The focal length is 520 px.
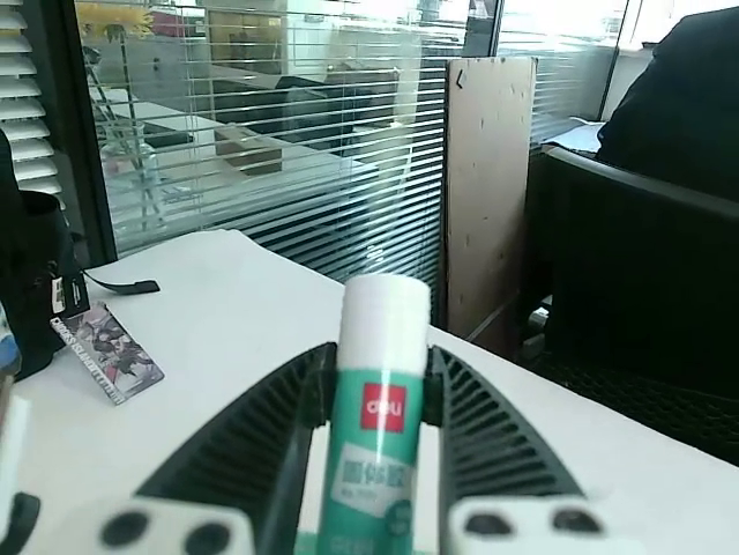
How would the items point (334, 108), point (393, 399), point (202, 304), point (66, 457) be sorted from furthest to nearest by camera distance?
point (334, 108)
point (202, 304)
point (66, 457)
point (393, 399)

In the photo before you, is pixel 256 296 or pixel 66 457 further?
pixel 256 296

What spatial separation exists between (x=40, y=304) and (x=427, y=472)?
0.352 metres

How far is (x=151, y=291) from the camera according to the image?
59.5 cm

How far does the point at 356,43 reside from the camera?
0.978m

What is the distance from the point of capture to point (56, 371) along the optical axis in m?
0.465

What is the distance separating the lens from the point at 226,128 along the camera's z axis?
2.691 ft

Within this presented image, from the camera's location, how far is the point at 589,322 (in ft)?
2.324

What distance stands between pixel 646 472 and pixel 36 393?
1.664ft

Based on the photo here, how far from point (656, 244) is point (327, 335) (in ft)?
1.264

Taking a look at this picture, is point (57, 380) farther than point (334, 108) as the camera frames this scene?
No

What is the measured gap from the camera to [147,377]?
1.514 feet

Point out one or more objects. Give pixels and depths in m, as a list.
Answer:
- glue stick (379, 421): 0.123 m

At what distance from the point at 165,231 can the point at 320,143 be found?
13.58 inches

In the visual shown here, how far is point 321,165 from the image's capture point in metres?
1.007

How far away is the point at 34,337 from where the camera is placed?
0.446m

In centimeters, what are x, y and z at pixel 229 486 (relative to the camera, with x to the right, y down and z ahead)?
(-2.4, 3.4, 8.6)

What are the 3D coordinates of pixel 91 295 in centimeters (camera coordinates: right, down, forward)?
(-31.7, 2.0, 57.8)
